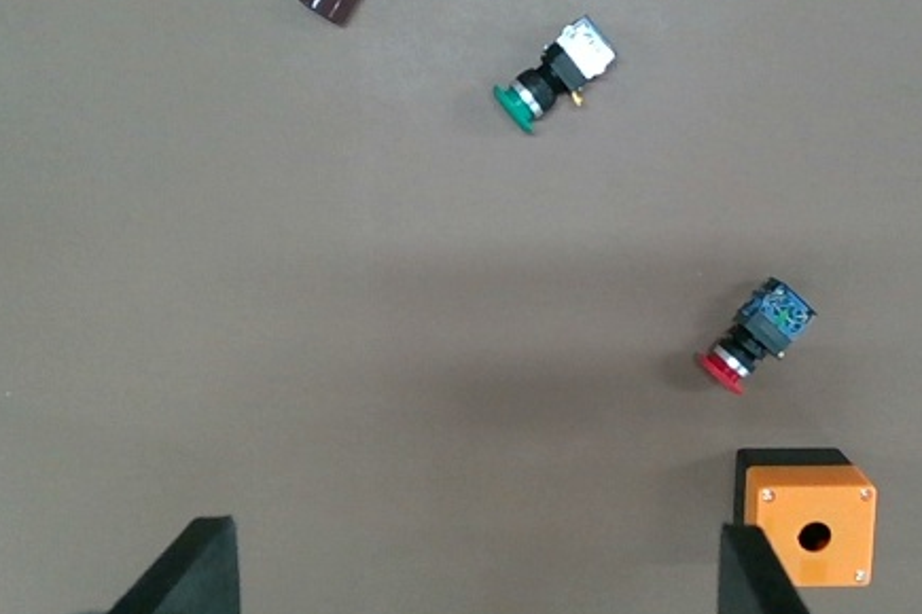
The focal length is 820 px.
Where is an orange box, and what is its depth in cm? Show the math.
Pixel: (804, 494)
Edge pixels: (805, 449), (805, 585)
Size in pixels = 585 - 449 = 136 px
True size: about 8.9 cm
Depth = focal length * true size / size in pixels = 820 * 8.9 / 136 = 53.7 cm
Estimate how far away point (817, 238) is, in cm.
56.3
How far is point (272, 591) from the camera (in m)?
0.61
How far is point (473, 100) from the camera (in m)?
0.55
